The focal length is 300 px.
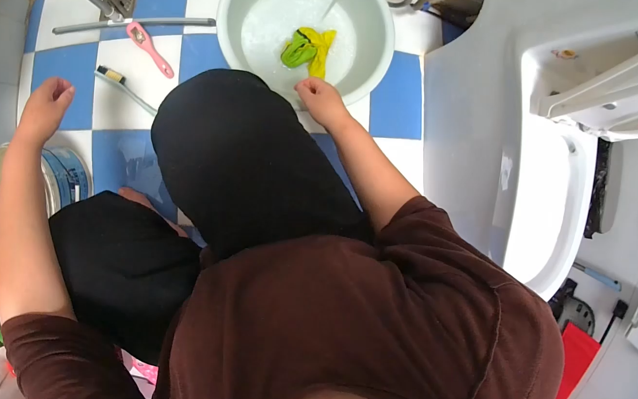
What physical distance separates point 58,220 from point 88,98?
48.6 centimetres

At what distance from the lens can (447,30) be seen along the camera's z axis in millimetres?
758

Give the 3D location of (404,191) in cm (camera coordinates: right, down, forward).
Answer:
(12.6, -1.0, 43.0)

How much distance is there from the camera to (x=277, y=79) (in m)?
0.694

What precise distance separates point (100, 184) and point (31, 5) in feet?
2.082

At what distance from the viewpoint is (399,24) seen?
0.725 meters

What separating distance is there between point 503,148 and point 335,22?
19.94 inches

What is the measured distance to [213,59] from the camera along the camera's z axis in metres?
0.632

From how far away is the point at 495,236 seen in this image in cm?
53.4

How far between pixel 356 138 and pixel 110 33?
68.7cm

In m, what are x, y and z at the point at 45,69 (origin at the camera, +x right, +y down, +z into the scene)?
(-0.752, -0.351, 0.506)

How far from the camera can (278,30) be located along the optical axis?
25.69 inches

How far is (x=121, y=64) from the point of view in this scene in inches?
22.77

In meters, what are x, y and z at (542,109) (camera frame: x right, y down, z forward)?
(0.388, -0.136, 0.386)

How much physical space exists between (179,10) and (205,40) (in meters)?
0.123

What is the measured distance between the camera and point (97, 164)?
0.620 metres

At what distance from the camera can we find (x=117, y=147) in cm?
63.6
